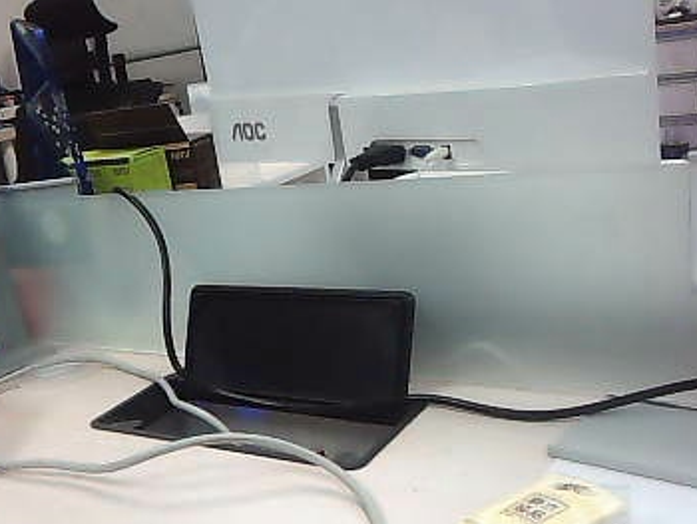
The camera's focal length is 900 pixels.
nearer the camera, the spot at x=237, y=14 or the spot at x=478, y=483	The spot at x=478, y=483.
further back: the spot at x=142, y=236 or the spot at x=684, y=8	The spot at x=684, y=8.
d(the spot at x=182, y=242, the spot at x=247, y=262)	2.9 inches.
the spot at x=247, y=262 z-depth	31.1 inches.
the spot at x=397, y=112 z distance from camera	33.8 inches.
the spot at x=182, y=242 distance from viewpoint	32.3 inches.
